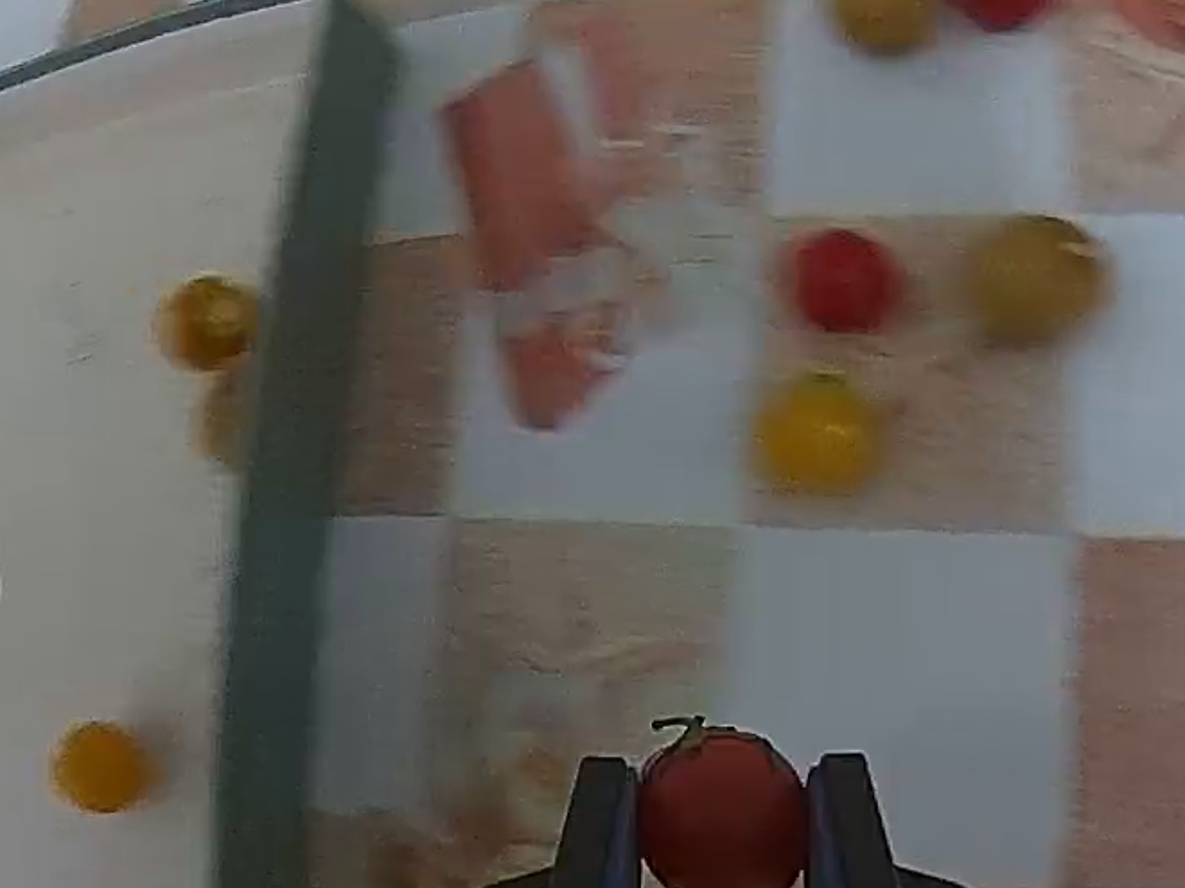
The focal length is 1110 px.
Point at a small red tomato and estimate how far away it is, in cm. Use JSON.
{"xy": [846, 282], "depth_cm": 20.5}
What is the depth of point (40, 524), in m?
0.257
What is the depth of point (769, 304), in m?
0.224
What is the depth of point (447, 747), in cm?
22.1
